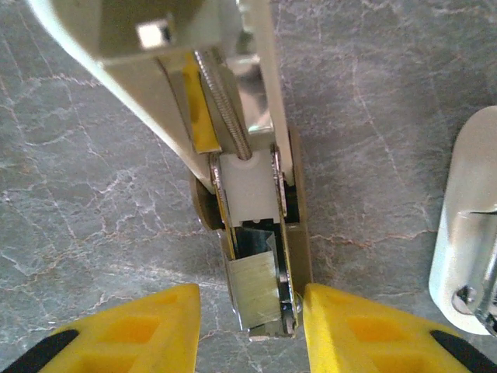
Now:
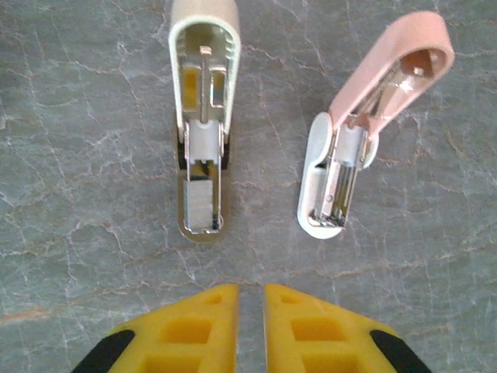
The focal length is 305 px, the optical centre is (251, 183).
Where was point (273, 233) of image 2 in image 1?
hidden
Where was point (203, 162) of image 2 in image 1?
[255, 221]
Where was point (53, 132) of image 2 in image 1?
[52, 180]
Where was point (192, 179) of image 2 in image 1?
[238, 253]
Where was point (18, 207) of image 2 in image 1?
[32, 275]
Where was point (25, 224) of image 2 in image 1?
[43, 296]
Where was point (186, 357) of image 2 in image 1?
on the gripper
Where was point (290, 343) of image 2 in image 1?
on the gripper
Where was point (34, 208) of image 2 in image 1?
[50, 277]
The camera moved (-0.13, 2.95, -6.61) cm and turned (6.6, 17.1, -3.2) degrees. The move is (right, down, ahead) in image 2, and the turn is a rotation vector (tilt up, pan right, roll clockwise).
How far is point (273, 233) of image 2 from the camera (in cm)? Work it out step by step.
Same point in image 1: hidden, so can't triangulate
Estimated depth ≈ 17.0 cm
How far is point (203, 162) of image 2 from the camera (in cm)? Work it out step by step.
Same point in image 1: (255, 221)
Lens distortion: small
Corrected for the turn = (255, 221) rotated by (-6.6, -17.1, 3.2) degrees = (157, 258)
Shift in y = 258 − 162 = 96 px
Pixels from centre = 258 − 183 = 75 px
Depth = (focal length × move down − pixels from centre × move ahead) / shift = (305 × 2.95 − 75 × (-6.61)) / 96 = (899.75 − (-495.75)) / 96 = 1395.5 / 96 = 14.5 cm
